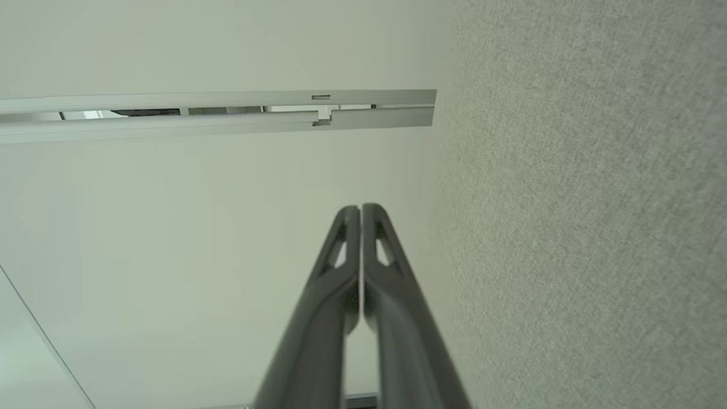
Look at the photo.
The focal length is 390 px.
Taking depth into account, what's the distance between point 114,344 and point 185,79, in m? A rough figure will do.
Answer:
The distance from point 114,344 to point 185,79 is 0.81 m.
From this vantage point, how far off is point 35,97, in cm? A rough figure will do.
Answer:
The distance between the lens and point 35,97 is 67 cm.
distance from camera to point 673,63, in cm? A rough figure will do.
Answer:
Looking through the camera, point 673,63 is about 14 cm away.
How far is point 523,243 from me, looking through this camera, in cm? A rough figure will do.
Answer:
Relative to the camera, point 523,243 sits at a depth of 24 cm.
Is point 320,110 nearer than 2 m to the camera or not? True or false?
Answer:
True
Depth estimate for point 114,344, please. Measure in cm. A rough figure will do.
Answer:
Measured from the camera, point 114,344 is 106 cm away.
